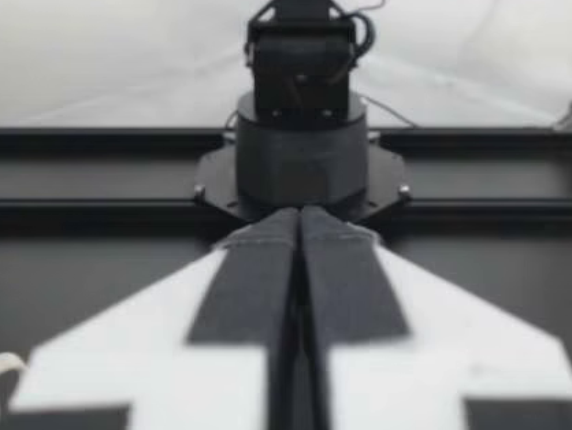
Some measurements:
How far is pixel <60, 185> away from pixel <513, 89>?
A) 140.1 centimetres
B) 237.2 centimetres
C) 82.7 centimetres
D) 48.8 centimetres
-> D
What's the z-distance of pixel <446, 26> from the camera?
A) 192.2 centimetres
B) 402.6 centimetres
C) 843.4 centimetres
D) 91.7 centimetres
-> D
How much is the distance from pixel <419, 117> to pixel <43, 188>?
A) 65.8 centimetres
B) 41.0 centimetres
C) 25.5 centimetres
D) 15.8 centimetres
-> B
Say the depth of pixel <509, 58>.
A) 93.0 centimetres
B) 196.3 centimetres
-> A
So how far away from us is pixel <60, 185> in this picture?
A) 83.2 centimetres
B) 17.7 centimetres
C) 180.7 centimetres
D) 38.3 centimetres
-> A
